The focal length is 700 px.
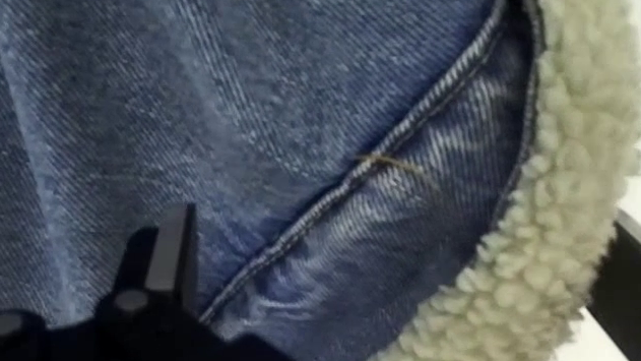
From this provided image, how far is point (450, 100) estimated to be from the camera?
0.137 meters

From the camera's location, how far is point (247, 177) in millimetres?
146

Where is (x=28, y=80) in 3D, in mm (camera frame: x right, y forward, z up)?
(-61, 138, 21)

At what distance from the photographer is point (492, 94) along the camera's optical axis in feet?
0.449

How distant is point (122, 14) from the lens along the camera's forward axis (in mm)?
137

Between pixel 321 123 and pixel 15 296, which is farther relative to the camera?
pixel 15 296

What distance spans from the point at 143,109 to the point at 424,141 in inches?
2.31

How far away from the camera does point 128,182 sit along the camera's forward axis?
150 millimetres

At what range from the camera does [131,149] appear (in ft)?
0.485

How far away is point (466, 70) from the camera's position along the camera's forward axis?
0.136 m

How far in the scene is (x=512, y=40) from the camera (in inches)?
5.38

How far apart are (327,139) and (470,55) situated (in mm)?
32

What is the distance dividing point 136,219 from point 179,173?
1.5cm

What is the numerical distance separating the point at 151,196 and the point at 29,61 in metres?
0.039

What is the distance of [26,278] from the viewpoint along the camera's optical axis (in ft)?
0.552

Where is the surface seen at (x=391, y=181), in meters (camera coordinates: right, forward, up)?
(0.014, 0.140, 0.000)

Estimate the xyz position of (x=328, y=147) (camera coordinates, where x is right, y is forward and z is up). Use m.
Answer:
(0.001, 0.142, 0.007)

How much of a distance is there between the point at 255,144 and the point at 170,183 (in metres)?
0.023

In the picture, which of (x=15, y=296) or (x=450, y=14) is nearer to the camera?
(x=450, y=14)

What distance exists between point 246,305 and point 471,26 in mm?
74
